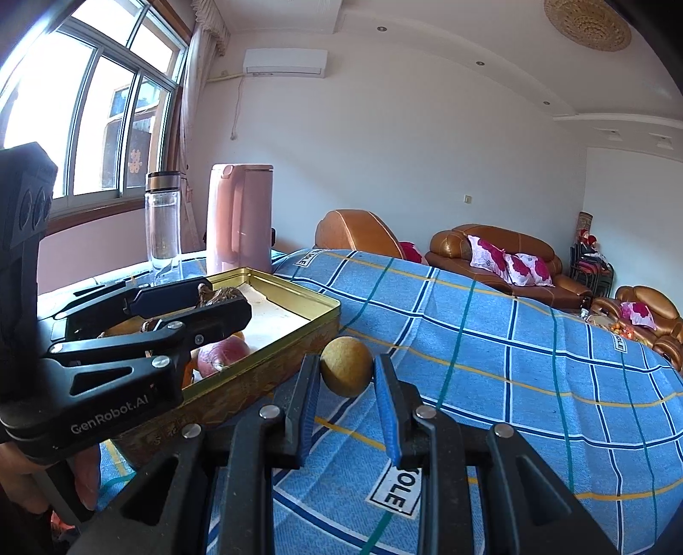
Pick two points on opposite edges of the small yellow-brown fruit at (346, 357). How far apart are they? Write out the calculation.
Physical span ≈ 2.8 cm
Endpoints: (346, 336), (346, 396)
Span in pixels = 396 − 336 = 60 px
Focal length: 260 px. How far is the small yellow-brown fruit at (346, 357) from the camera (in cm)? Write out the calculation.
Distance from the camera = focal length × physical span / span in pixels = 260 × 2.8 / 60 = 12.1 cm
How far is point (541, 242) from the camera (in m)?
2.592
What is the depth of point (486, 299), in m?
0.369
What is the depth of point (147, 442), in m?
0.120
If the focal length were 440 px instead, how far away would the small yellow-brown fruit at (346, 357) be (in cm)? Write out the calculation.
Distance from the camera = focal length × physical span / span in pixels = 440 × 2.8 / 60 = 20.5 cm
